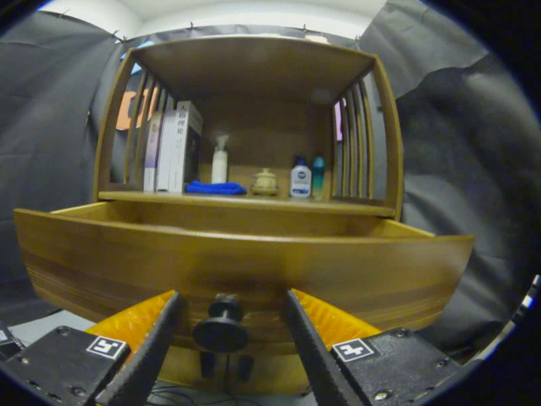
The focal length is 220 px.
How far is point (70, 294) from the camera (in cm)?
15.9
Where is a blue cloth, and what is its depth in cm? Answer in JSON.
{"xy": [220, 188], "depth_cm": 52.0}
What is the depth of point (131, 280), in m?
0.15
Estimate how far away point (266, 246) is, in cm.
14.0
